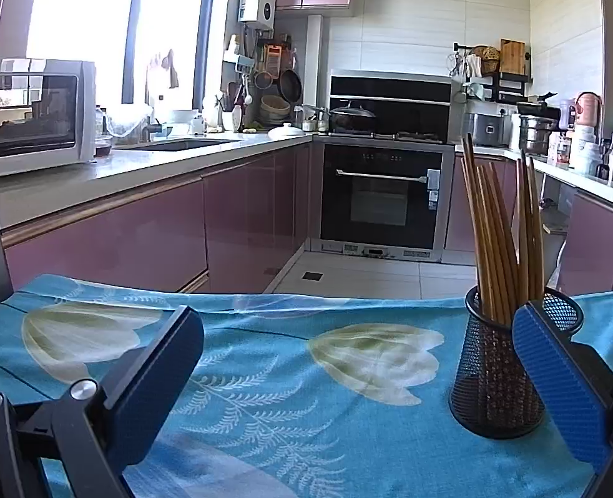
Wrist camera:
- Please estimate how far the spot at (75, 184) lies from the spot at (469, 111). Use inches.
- It comes to 105.2 inches.
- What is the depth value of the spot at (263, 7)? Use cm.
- 225.4 centimeters or so.
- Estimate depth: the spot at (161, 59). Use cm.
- Roughly 132.6 centimeters from the viewpoint.
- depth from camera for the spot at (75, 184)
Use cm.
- Roughly 64.4 centimeters.
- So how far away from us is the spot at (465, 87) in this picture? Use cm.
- Close to 249.4 centimeters.
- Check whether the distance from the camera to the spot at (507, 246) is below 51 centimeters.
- Yes.
